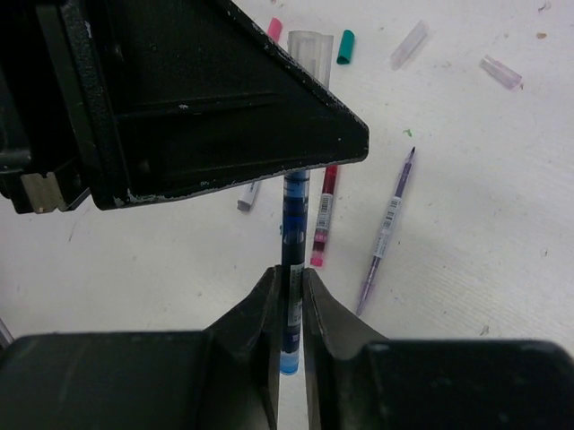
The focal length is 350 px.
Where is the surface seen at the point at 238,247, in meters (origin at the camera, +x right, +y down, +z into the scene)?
(-0.049, 0.024, 0.308)

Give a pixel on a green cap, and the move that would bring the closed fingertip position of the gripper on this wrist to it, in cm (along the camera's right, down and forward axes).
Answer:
[344, 46], offset (4.8, -18.0, 17.5)

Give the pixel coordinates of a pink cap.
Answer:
(273,29)

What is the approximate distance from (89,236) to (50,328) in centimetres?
9.9

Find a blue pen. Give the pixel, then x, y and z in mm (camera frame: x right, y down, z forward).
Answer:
[293,237], at (0, 7, 140)

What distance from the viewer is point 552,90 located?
260mm

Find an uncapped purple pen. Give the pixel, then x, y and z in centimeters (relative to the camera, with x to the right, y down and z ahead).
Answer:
(387, 220), at (7.0, 0.0, 26.4)

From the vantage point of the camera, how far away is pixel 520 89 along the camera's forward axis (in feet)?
0.88

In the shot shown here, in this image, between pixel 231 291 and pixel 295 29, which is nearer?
pixel 231 291

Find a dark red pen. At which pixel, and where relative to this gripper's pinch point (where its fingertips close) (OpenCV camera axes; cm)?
[325,210], offset (2.6, -2.6, 13.3)

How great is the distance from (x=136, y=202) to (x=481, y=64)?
0.30m

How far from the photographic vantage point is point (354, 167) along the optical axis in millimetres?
294

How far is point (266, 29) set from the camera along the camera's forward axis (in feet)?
1.23

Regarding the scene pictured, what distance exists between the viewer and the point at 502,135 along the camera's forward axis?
26.2 cm

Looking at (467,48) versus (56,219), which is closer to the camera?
(467,48)

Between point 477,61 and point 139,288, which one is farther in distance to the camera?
point 139,288

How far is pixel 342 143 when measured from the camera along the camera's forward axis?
0.12 meters

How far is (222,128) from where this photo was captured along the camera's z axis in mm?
104

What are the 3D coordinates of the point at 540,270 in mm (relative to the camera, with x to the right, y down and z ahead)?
(162, 32, 229)

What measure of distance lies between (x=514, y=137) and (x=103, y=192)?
277mm

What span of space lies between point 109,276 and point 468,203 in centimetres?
32.9

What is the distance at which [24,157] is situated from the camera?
0.07 m
